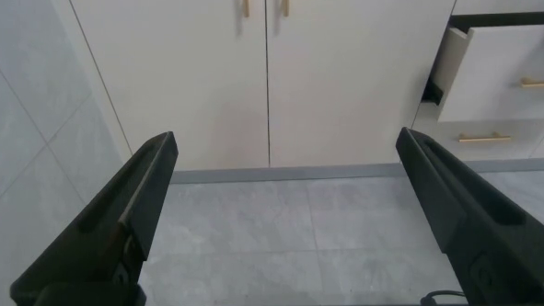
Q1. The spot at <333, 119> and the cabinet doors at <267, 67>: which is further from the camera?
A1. the spot at <333, 119>

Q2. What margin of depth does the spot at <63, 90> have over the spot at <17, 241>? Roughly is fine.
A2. 135 mm

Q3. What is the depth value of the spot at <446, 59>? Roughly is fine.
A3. 699 mm

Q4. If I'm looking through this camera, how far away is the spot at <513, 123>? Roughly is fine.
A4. 870 mm

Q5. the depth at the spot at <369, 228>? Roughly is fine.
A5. 874 mm

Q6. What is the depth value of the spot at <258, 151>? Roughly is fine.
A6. 878 mm

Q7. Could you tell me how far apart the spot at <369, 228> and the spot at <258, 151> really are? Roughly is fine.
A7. 395 mm

